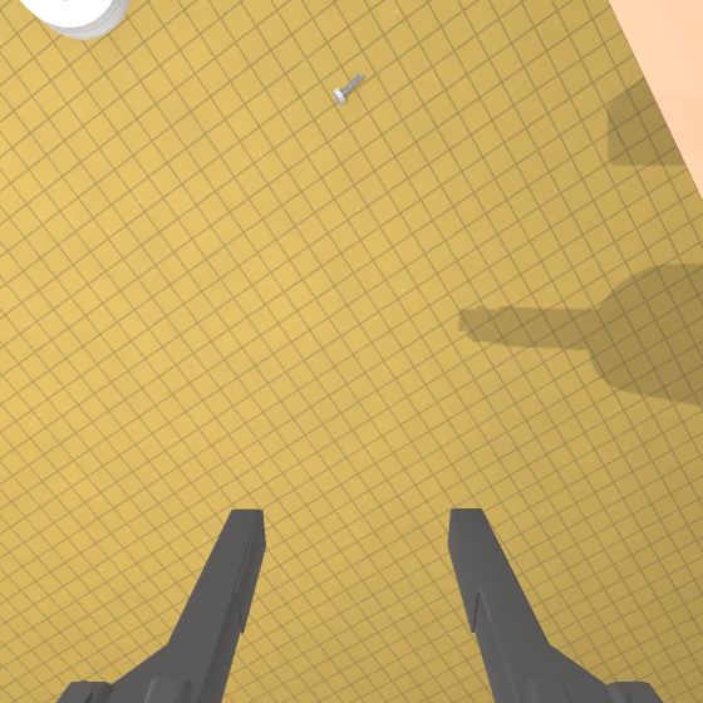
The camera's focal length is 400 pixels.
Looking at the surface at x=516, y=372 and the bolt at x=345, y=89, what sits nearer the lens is the bolt at x=345, y=89.
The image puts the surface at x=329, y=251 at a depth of 370 mm.
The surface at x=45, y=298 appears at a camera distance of 381 mm.
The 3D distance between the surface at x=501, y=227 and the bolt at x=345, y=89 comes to 178 mm.
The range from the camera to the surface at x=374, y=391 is 395 mm.
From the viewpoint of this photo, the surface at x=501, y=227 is 365 mm away.
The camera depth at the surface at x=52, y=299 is 381 mm.
